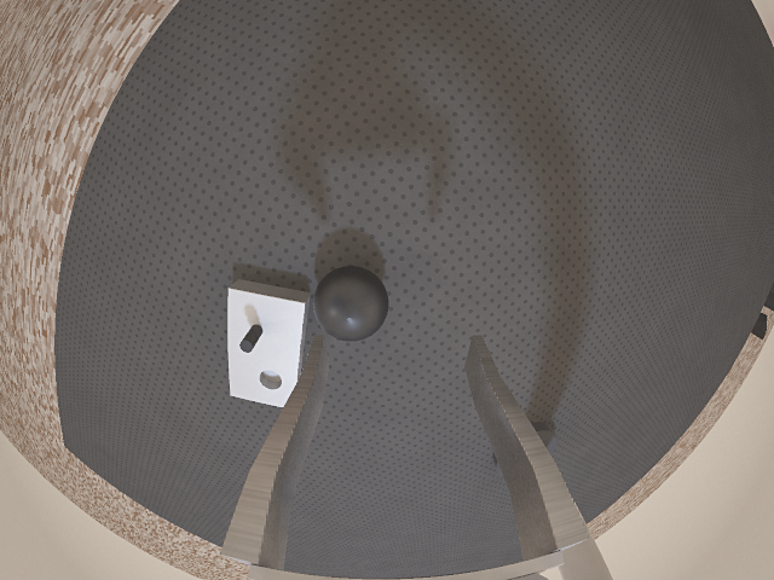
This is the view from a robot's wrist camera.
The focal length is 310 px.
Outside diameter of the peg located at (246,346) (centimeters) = 1 centimetre
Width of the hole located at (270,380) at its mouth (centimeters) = 2 centimetres
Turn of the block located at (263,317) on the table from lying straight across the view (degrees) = 77°
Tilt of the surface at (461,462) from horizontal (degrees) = 0°
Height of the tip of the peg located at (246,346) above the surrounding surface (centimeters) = 3 centimetres
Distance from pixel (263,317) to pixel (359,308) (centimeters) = 9 centimetres
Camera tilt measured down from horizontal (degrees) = 70°
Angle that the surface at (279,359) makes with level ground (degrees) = 0°
